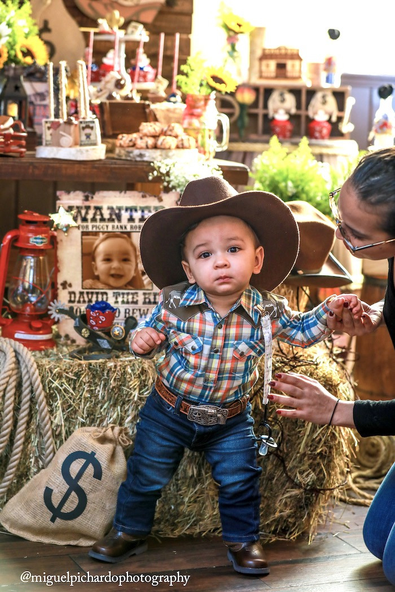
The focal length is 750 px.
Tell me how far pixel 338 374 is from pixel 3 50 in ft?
5.94

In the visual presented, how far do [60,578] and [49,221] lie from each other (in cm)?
177

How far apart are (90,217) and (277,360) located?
0.75m

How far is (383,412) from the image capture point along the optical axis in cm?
180

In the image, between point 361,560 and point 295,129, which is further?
point 295,129

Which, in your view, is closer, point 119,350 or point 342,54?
point 119,350

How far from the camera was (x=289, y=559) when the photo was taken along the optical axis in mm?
1975

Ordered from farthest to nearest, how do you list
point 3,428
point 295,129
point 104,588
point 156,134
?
point 295,129, point 156,134, point 3,428, point 104,588

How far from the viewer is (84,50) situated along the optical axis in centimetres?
362

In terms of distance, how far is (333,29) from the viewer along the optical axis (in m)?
3.80

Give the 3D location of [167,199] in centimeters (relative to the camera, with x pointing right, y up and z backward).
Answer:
(-10, 31, -242)

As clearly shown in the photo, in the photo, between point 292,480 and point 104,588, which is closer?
point 104,588

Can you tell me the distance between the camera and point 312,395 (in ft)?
5.88

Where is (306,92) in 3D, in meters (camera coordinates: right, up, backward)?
(0.58, 1.08, -3.96)

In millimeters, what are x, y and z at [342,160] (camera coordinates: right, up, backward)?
(739, 690, -3807)

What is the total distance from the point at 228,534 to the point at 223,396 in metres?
0.35

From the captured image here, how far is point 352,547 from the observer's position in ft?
6.78

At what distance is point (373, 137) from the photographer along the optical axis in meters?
4.18

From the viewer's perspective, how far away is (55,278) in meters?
2.41

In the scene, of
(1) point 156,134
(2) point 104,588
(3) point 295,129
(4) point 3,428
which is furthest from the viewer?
(3) point 295,129

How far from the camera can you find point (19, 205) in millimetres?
3748

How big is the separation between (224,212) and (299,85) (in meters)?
2.28

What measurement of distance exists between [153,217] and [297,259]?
56 cm
